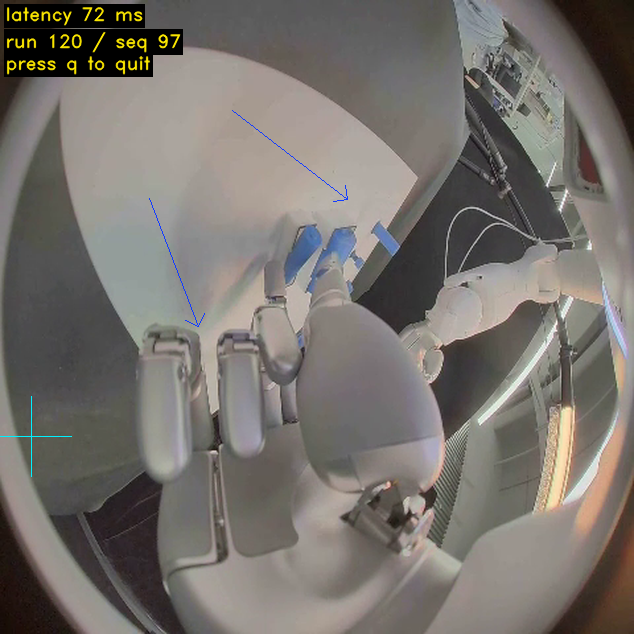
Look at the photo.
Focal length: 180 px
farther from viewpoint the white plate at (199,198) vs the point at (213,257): The point at (213,257).
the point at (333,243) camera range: 0.14 metres.
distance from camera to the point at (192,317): 0.11 metres.
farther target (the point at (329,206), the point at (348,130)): The point at (329,206).
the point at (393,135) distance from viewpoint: 0.13 metres.
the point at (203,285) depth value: 0.10 metres.
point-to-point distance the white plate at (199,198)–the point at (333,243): 0.10 metres.
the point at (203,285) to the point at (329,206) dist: 0.11 metres.
